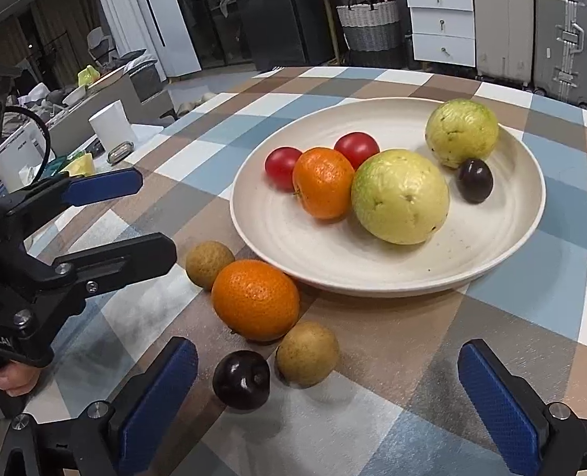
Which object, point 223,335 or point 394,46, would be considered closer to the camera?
point 223,335

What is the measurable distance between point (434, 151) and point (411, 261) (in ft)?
0.305

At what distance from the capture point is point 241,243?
0.755 feet

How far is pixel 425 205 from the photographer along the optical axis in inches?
5.81

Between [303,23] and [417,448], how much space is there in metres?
2.336

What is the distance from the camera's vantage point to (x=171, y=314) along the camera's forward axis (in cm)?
20.1

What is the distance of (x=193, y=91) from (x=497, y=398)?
3.128 meters

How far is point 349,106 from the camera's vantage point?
0.282 metres

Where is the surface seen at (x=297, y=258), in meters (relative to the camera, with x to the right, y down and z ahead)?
(0.003, 0.012, 0.194)

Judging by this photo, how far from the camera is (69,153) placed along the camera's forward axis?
1.093 m

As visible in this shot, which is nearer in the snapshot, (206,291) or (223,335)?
(223,335)

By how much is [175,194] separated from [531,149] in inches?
13.56

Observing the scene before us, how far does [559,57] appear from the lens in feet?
3.200

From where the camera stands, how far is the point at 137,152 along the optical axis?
44.7cm

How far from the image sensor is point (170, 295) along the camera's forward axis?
0.215m

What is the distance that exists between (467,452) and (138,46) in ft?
13.731

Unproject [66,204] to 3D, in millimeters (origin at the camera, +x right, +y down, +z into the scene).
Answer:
(-144, -23, 165)

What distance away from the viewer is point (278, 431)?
0.428 feet

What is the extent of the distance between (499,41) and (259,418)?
187.8 centimetres

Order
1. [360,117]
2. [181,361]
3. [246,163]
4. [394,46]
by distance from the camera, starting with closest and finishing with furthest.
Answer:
[181,361] → [246,163] → [360,117] → [394,46]

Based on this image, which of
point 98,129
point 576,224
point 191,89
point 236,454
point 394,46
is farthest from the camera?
point 191,89

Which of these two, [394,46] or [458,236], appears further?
[394,46]

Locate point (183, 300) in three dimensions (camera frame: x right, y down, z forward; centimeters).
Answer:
(-7.6, 4.2, 20.7)
